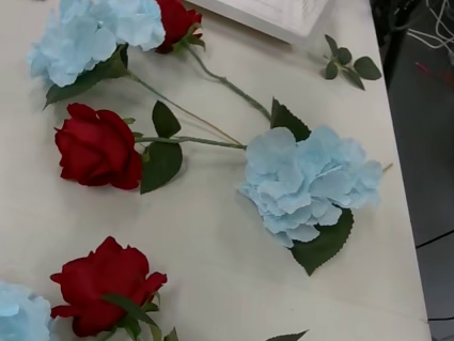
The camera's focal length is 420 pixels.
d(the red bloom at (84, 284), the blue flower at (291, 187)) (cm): 23.4
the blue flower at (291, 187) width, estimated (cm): 13.5
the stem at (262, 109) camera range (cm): 61.5
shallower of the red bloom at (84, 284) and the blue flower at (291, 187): red bloom
